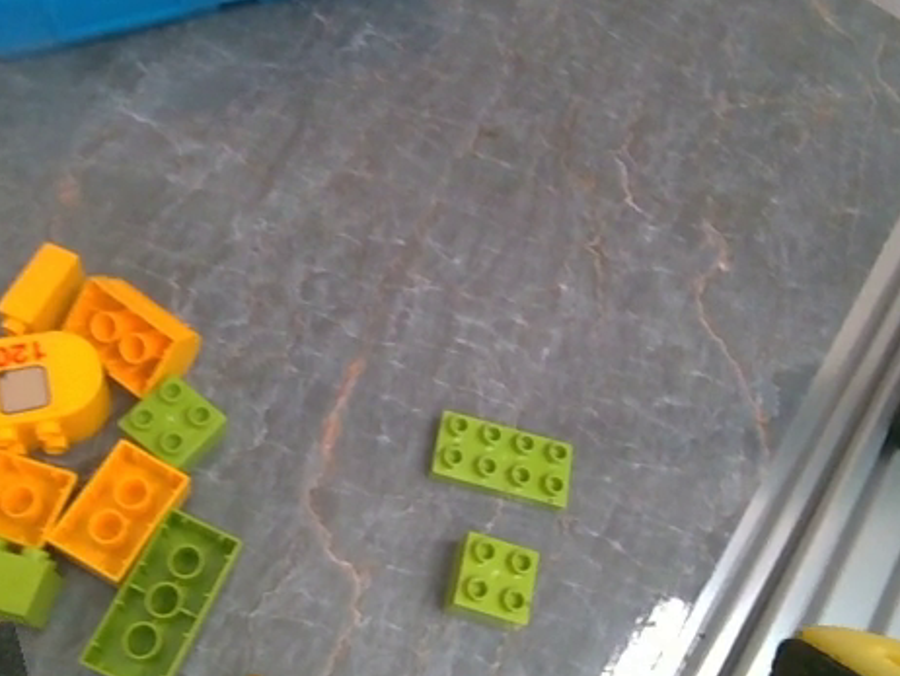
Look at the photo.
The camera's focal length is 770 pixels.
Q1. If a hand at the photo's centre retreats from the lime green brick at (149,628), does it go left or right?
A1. right

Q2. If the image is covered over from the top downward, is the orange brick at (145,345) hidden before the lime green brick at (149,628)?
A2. yes

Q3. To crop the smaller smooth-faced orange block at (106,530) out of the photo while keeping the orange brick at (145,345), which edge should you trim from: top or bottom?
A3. bottom

